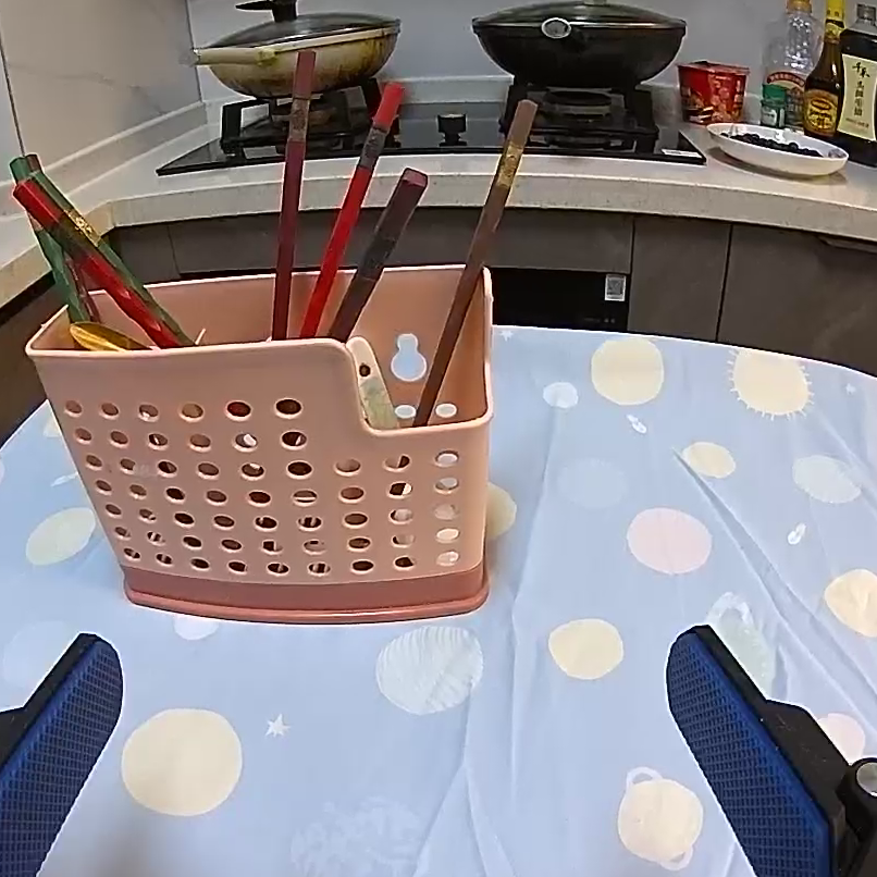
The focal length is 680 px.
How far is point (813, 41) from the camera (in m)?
0.862
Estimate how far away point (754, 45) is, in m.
0.972
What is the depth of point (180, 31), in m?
1.128
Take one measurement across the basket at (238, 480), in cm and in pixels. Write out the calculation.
True size ≈ 16.0 cm
Opposite edges: (259, 275), (262, 620)
Apparent size = √((262 - 259)² + (620 - 275)²) = 345 px
